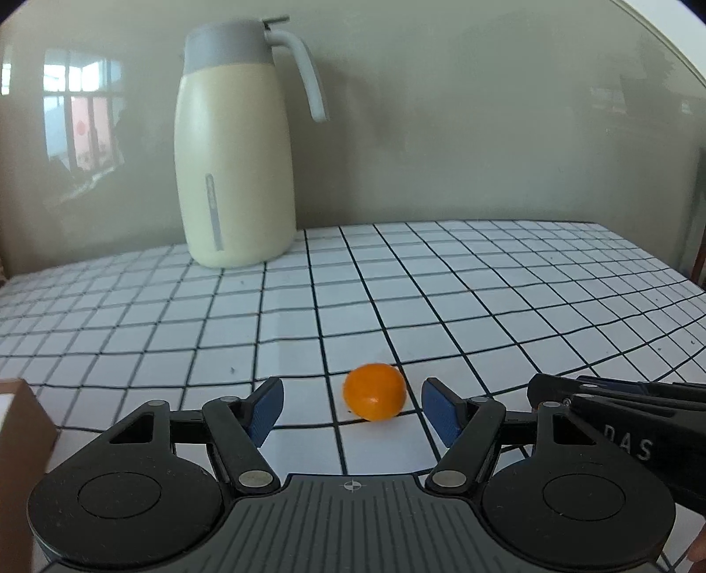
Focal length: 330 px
Please compute the straight-line distance between pixel (535, 221) and pixel (158, 455). [cm]

~57.3 centimetres

Estimate depth: pixel (401, 452). [cm]

~15.4 centimetres

For this image, determine the depth of pixel (158, 455). [cm]

~6.1 centimetres

